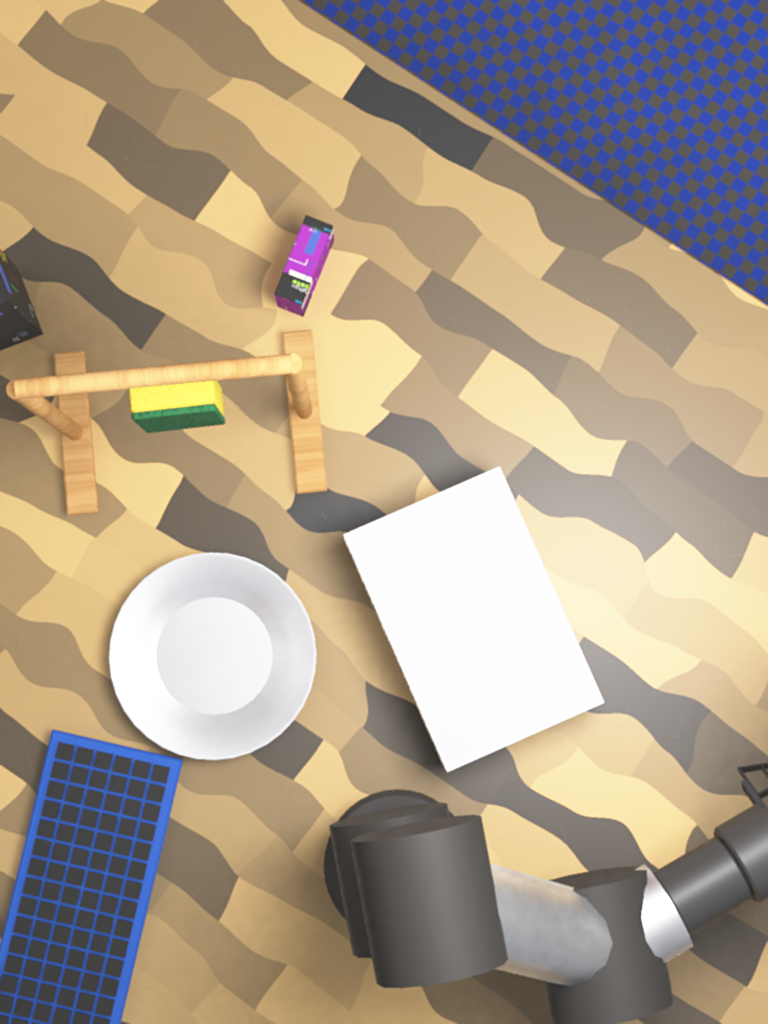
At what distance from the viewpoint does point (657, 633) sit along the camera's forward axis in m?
1.965

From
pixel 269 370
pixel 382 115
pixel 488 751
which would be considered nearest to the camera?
pixel 269 370

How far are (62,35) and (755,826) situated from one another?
3.355 ft

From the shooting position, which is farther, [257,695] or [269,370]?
[257,695]

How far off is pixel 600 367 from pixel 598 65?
34.49 inches

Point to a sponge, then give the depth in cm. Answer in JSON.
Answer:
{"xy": [177, 406], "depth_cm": 164.0}

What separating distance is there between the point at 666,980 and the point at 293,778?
16.48 inches

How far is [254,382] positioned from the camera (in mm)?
1978

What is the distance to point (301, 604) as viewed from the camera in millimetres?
1942

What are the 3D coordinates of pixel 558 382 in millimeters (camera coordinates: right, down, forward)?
(173, -128, 1981)

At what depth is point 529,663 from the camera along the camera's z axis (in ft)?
6.153

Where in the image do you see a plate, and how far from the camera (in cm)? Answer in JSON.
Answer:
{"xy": [212, 656], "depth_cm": 195.5}

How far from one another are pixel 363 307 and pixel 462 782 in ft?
1.569

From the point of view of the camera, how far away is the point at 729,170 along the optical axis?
2.713m

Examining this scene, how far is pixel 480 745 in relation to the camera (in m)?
1.870

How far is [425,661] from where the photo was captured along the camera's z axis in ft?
6.150

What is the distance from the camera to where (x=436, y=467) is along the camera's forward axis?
1.974 metres

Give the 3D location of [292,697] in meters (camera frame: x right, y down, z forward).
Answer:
(-0.089, 0.180, 1.941)

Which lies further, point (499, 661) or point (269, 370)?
point (499, 661)
